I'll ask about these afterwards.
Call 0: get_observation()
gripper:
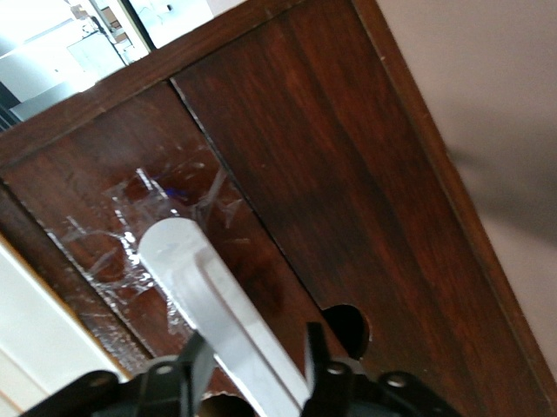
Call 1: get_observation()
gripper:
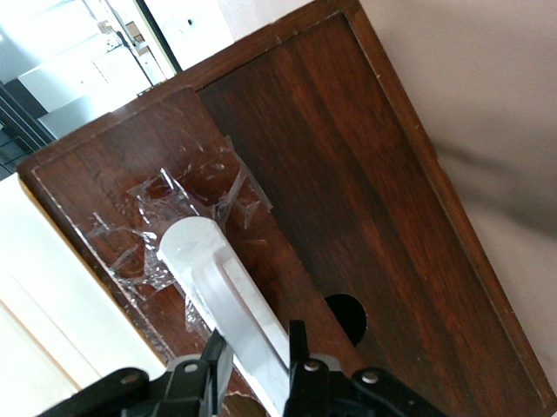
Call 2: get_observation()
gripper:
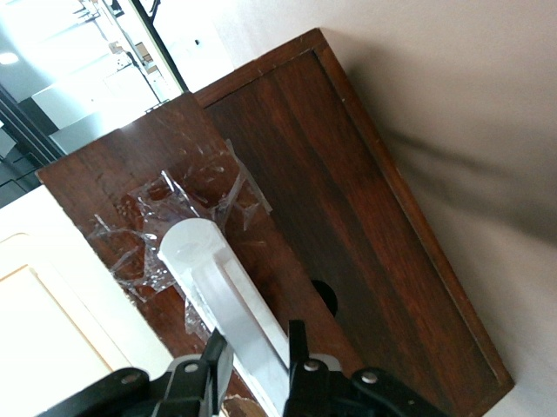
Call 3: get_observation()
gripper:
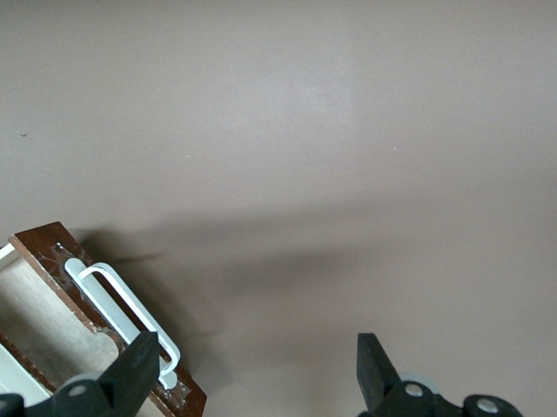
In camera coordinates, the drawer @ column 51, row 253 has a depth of 0.424 m.
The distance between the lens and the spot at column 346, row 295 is 0.600 m.
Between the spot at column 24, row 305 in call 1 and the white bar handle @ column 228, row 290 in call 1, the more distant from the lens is the spot at column 24, row 305 in call 1.
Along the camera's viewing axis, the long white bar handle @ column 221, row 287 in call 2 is 0.139 m out.
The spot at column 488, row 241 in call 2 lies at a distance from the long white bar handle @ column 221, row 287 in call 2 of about 0.181 m.
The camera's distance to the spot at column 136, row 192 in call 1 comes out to 0.167 m.
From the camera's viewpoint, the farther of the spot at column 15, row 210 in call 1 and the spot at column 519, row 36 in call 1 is the spot at column 15, row 210 in call 1.
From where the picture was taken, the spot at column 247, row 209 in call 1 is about 0.178 m away.
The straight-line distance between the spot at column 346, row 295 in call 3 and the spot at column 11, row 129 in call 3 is 0.618 m.
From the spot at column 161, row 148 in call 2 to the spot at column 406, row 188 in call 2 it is 0.191 m.
